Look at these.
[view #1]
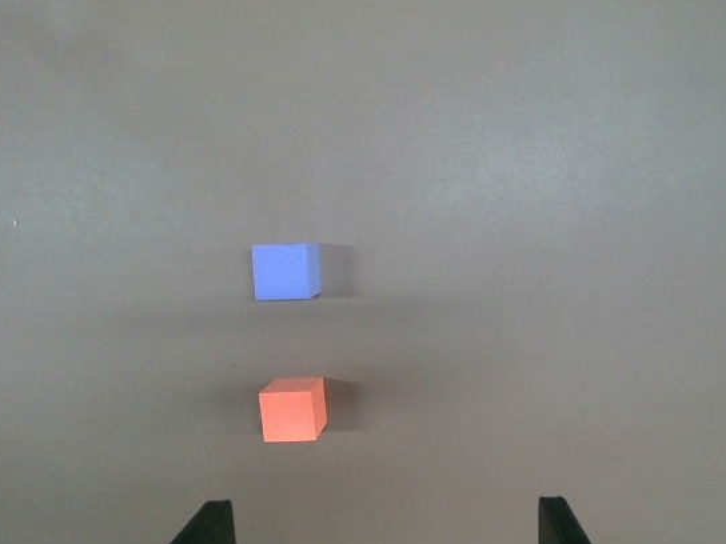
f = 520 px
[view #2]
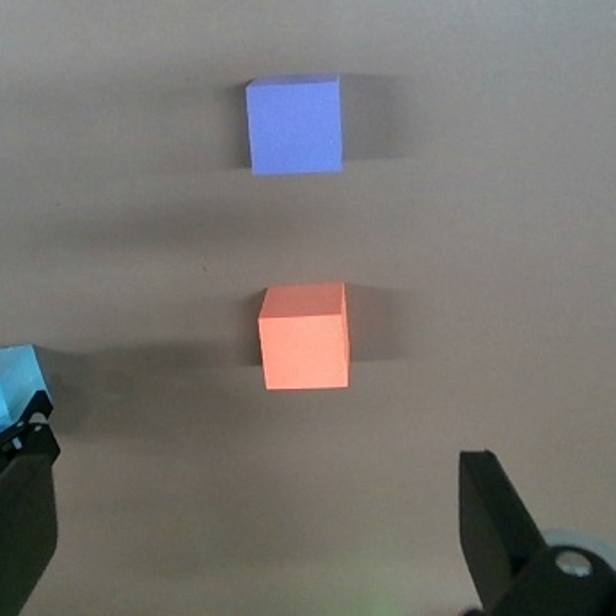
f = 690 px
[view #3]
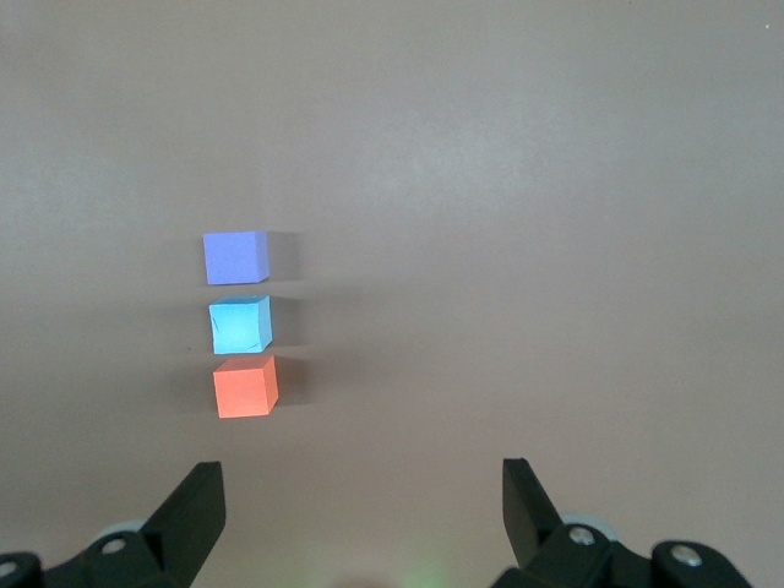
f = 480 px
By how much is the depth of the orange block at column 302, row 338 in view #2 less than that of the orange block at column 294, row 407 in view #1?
89 millimeters
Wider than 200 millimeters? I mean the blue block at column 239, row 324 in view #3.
no
